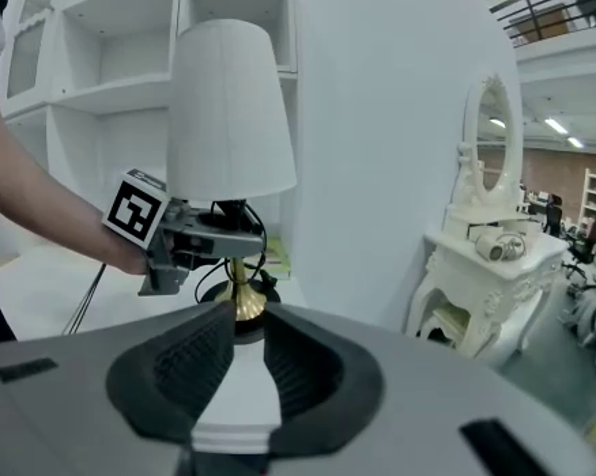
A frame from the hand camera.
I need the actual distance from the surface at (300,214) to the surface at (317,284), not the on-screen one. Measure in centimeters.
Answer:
48.6
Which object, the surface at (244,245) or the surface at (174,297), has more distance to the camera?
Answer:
surface at (174,297)
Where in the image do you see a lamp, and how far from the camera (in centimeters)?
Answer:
(227,109), 15.7 centimeters
